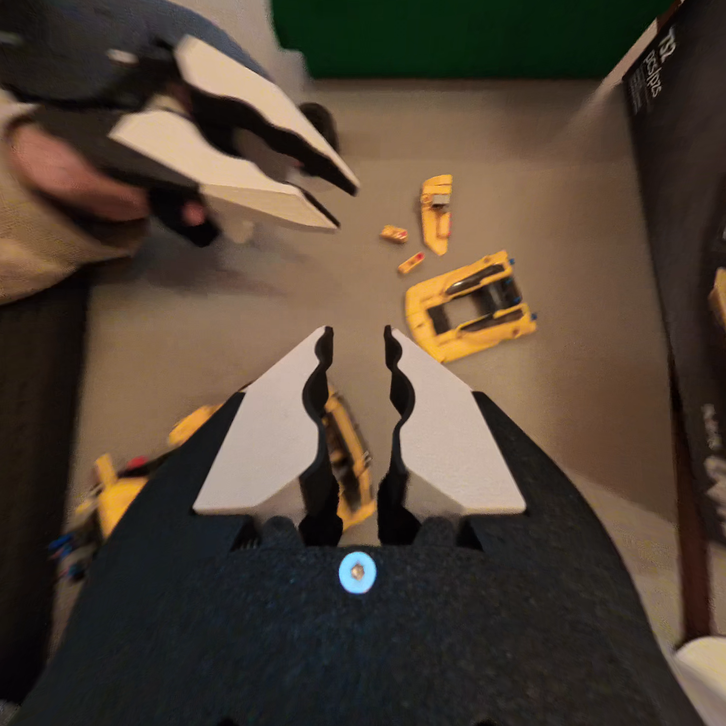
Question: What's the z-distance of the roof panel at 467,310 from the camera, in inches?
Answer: Somewhere near 10.2 in.

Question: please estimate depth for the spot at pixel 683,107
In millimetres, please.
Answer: It's 215 mm away.

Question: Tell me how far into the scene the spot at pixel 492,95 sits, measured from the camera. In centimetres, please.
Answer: 27.3 cm, roughly.

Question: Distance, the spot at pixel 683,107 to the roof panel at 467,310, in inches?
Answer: Around 7.8 in.

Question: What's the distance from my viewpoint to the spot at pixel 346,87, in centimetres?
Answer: 28.5 cm, roughly.

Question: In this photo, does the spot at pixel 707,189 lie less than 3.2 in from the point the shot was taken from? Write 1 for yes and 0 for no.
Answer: 0

